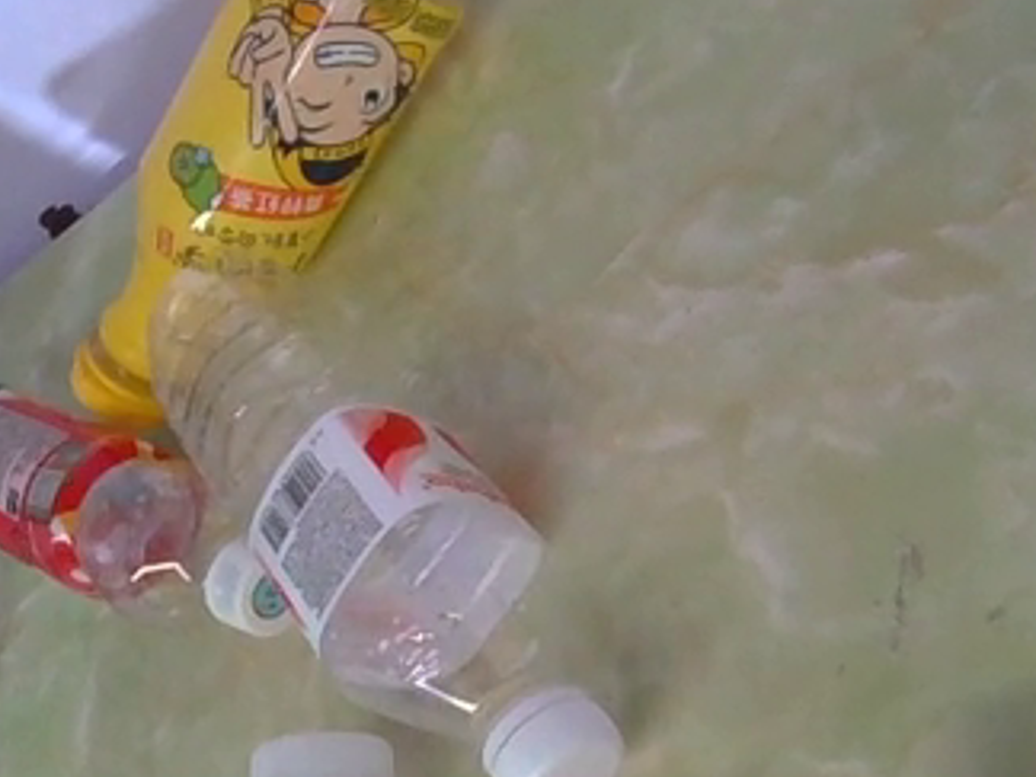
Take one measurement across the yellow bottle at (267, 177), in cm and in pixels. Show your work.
Real span ≈ 6.4 cm
Edge pixels: (164, 124), (338, 213)
Apparent span = √((338 − 164)² + (213 − 124)²) = 195 px
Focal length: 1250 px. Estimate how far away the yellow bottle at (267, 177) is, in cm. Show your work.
Depth = focal length × real span / apparent span = 1250 × 6.4 / 195 = 41.0 cm
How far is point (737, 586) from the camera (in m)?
0.32
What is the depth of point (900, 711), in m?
0.28
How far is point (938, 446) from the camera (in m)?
0.29
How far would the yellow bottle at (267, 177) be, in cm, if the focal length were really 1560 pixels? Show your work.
Depth = focal length × real span / apparent span = 1560 × 6.4 / 195 = 51.2 cm
